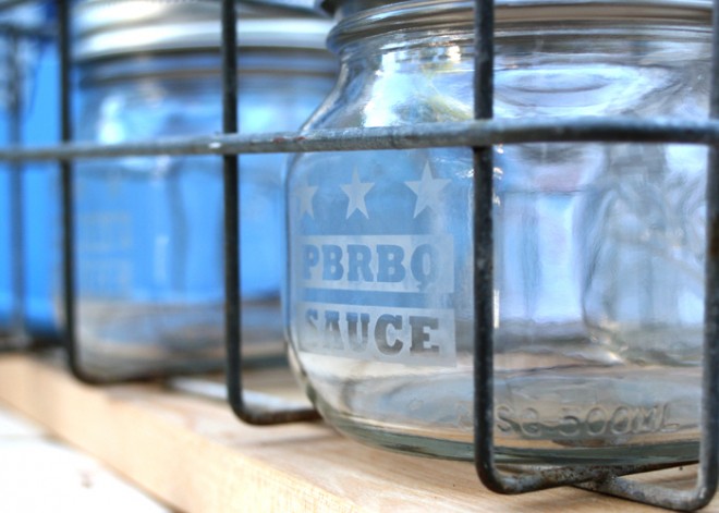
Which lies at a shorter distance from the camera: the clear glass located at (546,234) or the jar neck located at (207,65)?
the clear glass
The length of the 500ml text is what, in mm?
34 millimeters
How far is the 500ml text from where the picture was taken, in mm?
315 millimeters
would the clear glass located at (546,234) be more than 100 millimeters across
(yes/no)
no
